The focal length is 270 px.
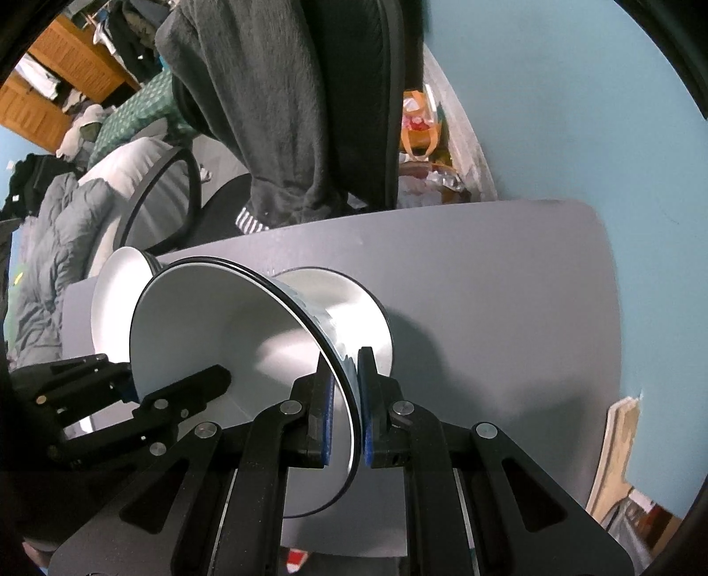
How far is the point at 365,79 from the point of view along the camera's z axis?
184 millimetres

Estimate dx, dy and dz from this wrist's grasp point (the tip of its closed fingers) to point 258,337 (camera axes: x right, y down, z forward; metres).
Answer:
(-0.044, -0.010, 0.005)

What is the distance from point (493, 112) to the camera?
37.3 centimetres

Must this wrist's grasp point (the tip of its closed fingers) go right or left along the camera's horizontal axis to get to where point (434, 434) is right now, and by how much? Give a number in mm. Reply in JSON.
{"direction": "right", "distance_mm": 24}

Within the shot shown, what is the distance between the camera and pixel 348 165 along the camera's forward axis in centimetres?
33.9

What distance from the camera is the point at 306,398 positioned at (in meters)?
0.08

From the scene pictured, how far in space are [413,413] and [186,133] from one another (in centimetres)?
161.8

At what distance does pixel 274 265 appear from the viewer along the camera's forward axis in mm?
254

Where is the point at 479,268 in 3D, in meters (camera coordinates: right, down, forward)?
(0.119, -0.016, 0.216)

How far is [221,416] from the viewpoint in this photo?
0.13 metres

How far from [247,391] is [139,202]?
1.616ft

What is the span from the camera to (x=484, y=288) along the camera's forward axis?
0.21 m

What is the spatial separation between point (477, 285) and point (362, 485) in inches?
8.26

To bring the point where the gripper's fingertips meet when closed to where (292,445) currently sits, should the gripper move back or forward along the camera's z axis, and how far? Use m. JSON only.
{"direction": "back", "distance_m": 0.065}

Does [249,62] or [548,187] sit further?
[548,187]

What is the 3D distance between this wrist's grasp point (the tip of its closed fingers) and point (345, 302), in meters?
0.05

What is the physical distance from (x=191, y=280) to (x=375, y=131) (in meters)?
0.21

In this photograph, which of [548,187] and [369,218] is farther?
[548,187]

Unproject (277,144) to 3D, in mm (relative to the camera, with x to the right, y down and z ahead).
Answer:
(-93, -203, 345)

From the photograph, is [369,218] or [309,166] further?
[309,166]

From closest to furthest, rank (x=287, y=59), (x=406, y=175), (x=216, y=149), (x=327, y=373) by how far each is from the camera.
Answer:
(x=327, y=373)
(x=287, y=59)
(x=406, y=175)
(x=216, y=149)

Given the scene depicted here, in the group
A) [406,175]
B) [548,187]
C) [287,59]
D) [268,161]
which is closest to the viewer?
[287,59]

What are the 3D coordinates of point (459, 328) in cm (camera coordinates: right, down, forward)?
(9.8, 3.5, 21.2)

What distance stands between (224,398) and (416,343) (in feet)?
0.50

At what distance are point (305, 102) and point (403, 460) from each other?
32.3 centimetres

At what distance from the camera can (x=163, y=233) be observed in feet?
2.93

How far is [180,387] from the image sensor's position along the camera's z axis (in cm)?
10.4
